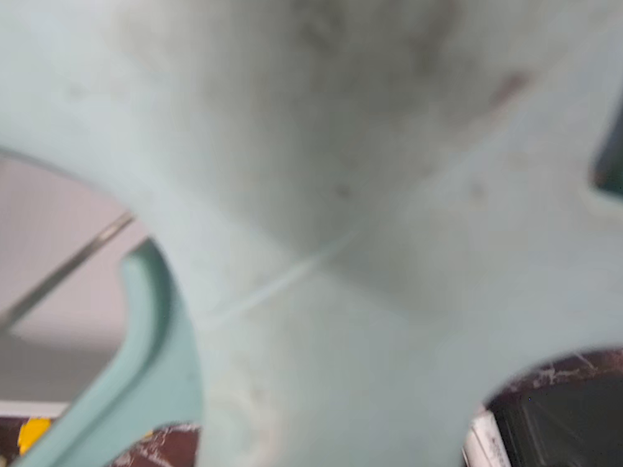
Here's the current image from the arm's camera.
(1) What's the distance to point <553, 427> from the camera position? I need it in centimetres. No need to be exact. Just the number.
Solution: 48
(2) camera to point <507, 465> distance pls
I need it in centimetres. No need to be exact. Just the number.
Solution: 47
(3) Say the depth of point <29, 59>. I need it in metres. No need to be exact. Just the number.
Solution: 0.04
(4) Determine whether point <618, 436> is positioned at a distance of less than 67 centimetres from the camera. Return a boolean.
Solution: true
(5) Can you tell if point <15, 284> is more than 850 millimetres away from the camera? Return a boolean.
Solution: false
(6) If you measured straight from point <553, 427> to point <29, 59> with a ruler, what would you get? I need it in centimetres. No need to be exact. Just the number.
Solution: 57
